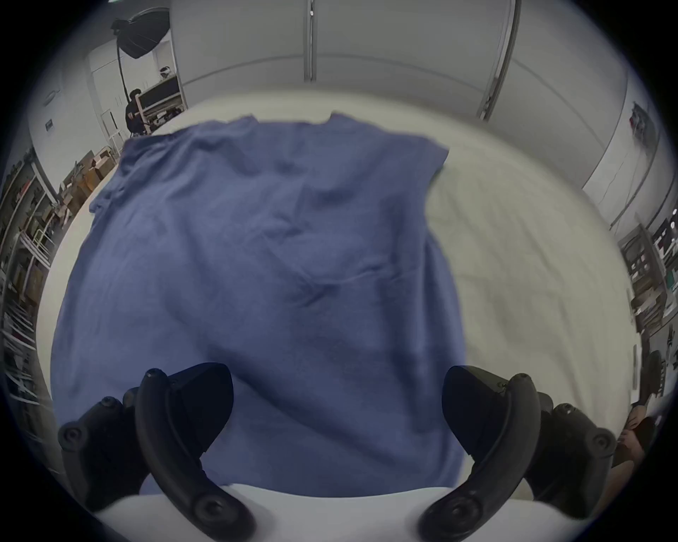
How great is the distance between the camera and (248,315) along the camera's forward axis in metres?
0.116

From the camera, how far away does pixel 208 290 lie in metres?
0.121

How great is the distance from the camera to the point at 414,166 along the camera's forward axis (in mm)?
201

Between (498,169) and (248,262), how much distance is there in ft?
1.268

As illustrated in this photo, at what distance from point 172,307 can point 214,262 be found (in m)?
0.048

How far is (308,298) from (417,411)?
9.7 cm

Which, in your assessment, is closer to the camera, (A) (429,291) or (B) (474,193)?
(A) (429,291)

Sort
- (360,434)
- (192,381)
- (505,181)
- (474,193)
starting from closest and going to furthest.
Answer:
(192,381), (360,434), (474,193), (505,181)

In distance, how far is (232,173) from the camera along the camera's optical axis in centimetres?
18.1

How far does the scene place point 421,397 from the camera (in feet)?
0.321

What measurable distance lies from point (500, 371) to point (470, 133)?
1.549 ft

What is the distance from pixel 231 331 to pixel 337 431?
86 millimetres

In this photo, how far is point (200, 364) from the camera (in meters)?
0.070

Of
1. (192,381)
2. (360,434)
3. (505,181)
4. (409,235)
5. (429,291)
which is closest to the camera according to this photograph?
(192,381)

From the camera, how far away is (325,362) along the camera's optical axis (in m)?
0.106

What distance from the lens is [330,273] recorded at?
0.433 ft

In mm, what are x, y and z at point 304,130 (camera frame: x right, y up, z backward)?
(-48, 197, -232)

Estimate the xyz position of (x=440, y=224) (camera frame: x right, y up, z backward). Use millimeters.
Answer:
(90, 42, -159)

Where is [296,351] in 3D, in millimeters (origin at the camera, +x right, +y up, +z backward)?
(-24, -46, -108)

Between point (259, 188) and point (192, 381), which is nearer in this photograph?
point (192, 381)

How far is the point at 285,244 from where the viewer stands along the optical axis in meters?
0.141

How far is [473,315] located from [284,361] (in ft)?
0.429

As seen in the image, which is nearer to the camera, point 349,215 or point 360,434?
point 360,434
